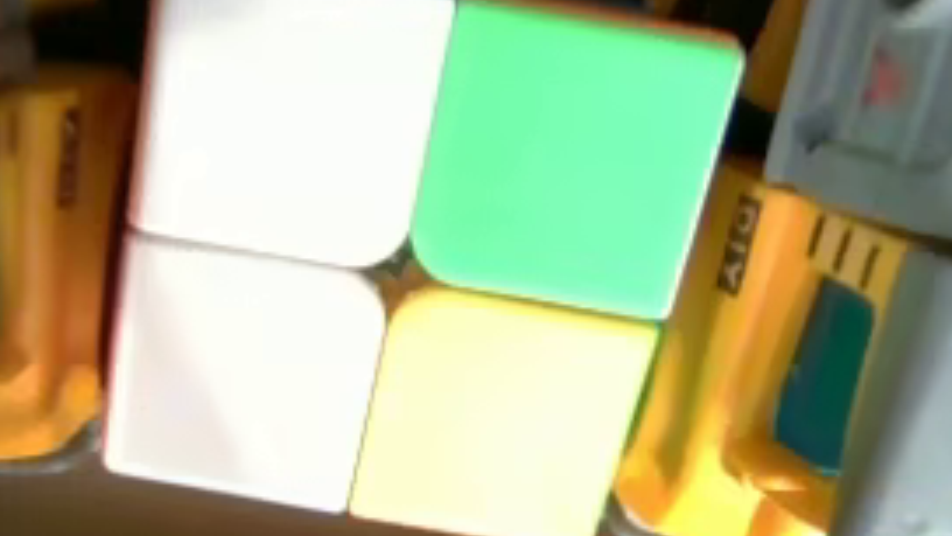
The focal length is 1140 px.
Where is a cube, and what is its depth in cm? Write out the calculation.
Location: (509, 383)
Edge pixels: (376, 397), (620, 441)
Apparent size = sqrt((620 - 376)^2 + (441 - 397)^2) = 248 px
Physical size ≈ 2.4 cm
Depth = focal length * physical size / apparent size = 1140 * 2.4 / 248 = 11.0 cm
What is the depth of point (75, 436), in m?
0.133
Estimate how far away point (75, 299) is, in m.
0.118
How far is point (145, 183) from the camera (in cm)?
10.1
